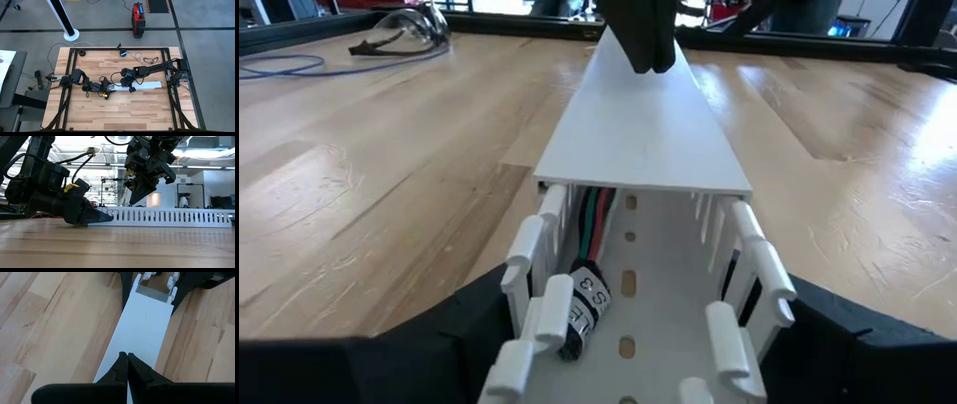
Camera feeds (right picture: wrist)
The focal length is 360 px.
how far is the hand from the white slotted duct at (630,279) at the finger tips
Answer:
1.7 cm
